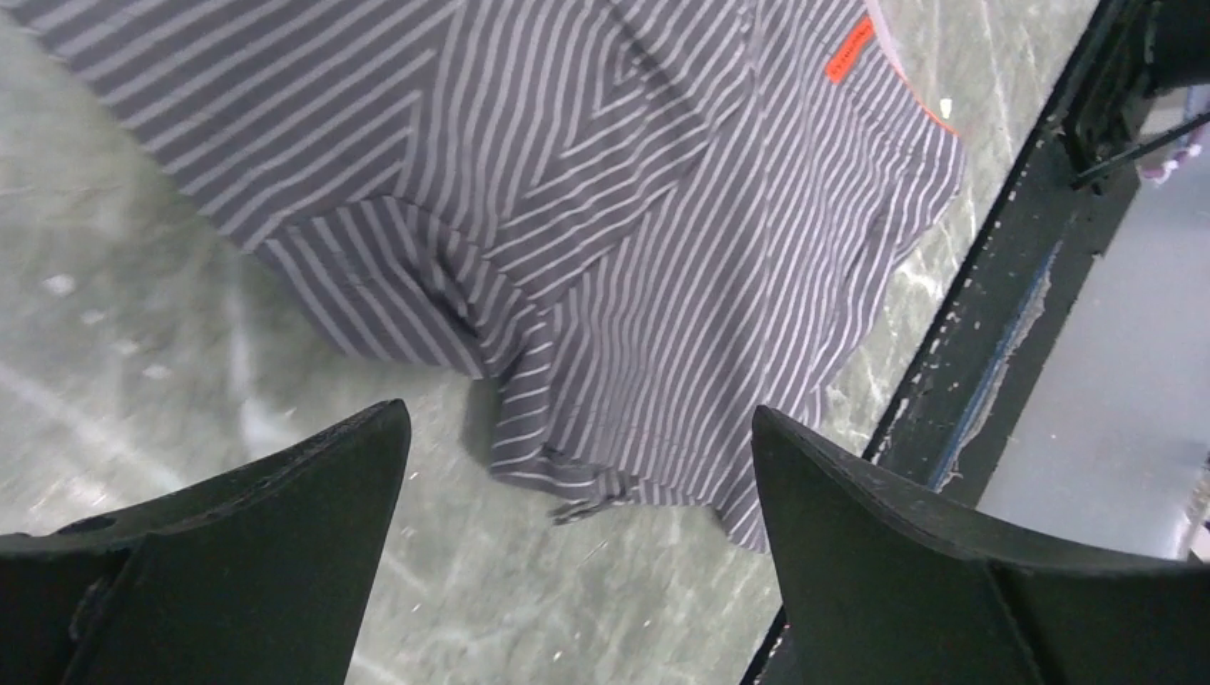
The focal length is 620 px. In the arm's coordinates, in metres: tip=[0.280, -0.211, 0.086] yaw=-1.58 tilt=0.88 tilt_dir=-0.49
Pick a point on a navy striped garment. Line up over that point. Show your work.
Navy striped garment: pixel (590, 200)
Spot straight below the gripper: (482, 370)
Offset right in the picture ~ 0.040 m
Offset up in the picture ~ 0.059 m
Picture right, in the arm's axes = (cos(yaw), sin(yaw)) = (cos(-1.58), sin(-1.58)) = (-0.009, -1.000)
Picture up, in the arm's axes = (-sin(yaw), cos(yaw)) = (1.000, -0.009)
Move = offset right * picture right + offset up * picture up = 0.040 * (-0.009, -1.000) + 0.059 * (1.000, -0.009) = (0.059, -0.041) m
Target = tip + move = (0.280, -0.211) + (0.059, -0.041) = (0.339, -0.252) m
Length of the move = sqrt(0.059**2 + (-0.041)**2) = 0.072 m
Lined up before moving (within 0.02 m)? 0.072 >= 0.02, so no
